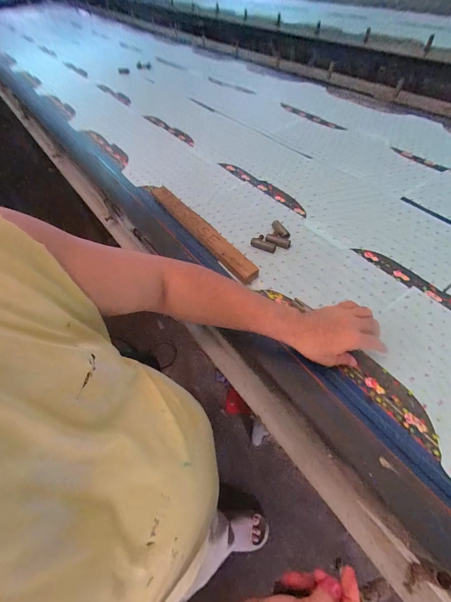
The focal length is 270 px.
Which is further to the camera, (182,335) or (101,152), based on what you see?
(101,152)

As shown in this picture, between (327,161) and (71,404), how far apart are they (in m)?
0.950

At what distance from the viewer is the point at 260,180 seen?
85.3 cm

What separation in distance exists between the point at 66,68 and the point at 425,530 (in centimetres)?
244.3

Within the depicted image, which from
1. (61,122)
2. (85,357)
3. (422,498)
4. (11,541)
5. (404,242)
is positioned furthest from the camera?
(61,122)

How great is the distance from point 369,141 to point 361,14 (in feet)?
4.359

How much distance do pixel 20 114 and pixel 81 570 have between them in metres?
1.641

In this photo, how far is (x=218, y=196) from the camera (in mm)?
836

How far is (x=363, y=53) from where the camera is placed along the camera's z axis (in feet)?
4.880

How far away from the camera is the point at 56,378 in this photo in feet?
0.768

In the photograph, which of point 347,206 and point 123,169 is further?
point 123,169

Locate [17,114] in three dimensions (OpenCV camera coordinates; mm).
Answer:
(-925, -829, 1209)

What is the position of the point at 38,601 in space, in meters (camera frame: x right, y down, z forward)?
(-0.125, 0.200, 0.182)

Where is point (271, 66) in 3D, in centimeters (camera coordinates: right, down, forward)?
(23.9, -122.9, 142.8)

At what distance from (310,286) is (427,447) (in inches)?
13.50

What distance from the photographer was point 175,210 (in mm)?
751

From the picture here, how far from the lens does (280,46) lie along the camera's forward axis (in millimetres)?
1763

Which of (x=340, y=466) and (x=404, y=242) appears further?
(x=404, y=242)

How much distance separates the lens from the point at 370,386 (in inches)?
18.87

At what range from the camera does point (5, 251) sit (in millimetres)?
232

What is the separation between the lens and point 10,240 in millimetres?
238

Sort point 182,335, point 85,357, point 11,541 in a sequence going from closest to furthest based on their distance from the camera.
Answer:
point 11,541
point 85,357
point 182,335

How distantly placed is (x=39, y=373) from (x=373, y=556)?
46.6cm
